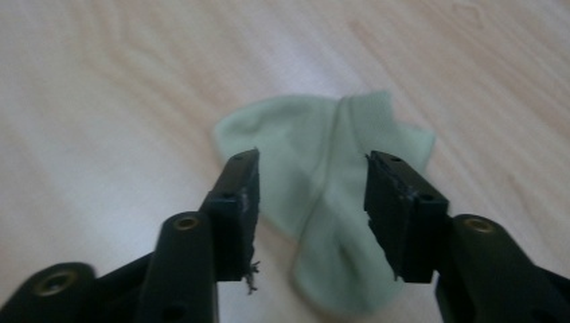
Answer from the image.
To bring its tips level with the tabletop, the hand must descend 0.033 meters.
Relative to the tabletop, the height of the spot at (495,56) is 0.000 meters.
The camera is 0.144 meters above the tabletop.
